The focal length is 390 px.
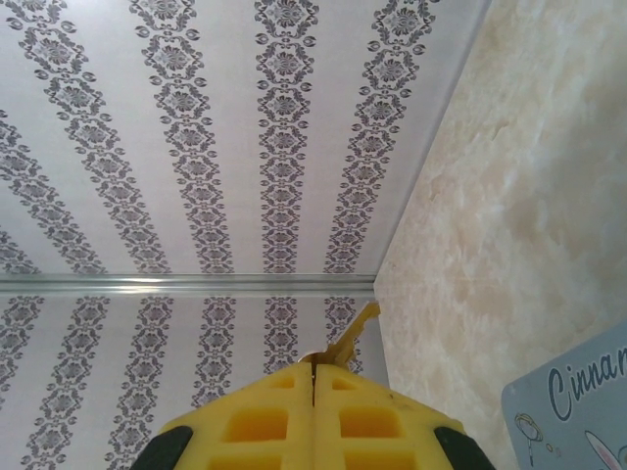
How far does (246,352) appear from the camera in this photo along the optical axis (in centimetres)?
79.2

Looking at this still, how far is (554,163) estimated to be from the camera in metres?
0.294

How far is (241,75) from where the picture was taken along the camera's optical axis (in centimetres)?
48.4

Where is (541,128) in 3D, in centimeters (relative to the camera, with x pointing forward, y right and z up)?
(30.9, 18.4, 8.9)

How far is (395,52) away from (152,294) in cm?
68.9

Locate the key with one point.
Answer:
(358, 325)

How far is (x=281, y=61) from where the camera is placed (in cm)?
47.1

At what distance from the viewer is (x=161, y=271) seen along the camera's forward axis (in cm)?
83.8

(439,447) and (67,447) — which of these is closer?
(439,447)

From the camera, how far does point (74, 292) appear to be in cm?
83.3

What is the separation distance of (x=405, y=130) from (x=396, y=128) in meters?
0.014

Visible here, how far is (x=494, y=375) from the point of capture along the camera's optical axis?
1.225 feet

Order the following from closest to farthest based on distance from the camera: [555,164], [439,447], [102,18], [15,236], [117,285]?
1. [439,447]
2. [555,164]
3. [102,18]
4. [15,236]
5. [117,285]

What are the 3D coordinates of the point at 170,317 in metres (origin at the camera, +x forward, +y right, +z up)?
(0.820, -0.305, -0.168)

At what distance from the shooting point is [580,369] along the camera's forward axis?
0.560 feet

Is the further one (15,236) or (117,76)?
(15,236)

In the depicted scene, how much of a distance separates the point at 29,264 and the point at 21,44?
0.518m

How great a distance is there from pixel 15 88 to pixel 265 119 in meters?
0.317
